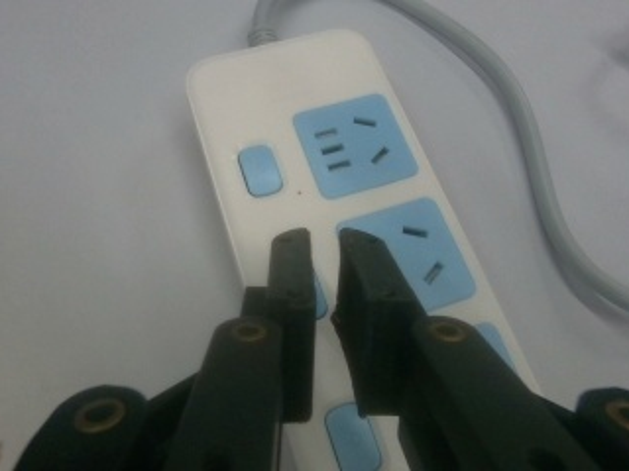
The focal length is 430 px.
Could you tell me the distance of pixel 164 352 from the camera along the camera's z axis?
143 millimetres

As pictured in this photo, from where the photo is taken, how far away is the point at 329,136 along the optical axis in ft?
0.472

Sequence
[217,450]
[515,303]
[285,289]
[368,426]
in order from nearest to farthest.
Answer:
[217,450], [285,289], [368,426], [515,303]

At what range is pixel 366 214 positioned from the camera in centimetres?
13.5

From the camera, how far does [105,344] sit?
0.464 feet

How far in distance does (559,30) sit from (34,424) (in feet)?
0.898

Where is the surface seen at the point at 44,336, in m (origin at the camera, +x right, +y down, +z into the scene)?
(-0.093, 0.035, 0.140)

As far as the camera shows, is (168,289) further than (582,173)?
No

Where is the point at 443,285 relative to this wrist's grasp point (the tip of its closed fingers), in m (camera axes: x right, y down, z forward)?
(0.037, 0.008, 0.017)

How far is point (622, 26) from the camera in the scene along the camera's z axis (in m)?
0.216

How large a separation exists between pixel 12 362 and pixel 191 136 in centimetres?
10.4

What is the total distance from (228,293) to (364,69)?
0.094 metres

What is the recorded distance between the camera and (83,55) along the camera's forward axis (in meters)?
0.181

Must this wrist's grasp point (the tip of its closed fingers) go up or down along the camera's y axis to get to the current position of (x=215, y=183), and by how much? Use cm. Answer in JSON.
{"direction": "up", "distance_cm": 2.3}

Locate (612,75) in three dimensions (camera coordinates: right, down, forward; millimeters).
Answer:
(136, -74, 205)

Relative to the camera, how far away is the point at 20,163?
161mm

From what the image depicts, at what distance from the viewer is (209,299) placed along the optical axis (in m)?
0.150

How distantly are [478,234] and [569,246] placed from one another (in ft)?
0.106

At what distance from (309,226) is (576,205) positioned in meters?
0.117

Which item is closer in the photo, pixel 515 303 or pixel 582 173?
pixel 515 303

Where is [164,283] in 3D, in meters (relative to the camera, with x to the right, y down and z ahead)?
(-0.054, 0.017, 0.150)

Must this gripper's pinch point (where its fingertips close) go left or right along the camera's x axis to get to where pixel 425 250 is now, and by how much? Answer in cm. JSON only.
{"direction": "right", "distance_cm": 3.2}

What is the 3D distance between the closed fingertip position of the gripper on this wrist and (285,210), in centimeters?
2.7

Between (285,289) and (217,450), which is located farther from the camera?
(285,289)

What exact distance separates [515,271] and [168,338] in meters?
0.130

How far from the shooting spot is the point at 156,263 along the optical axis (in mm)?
153

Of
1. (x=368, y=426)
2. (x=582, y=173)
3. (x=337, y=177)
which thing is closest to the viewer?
(x=368, y=426)
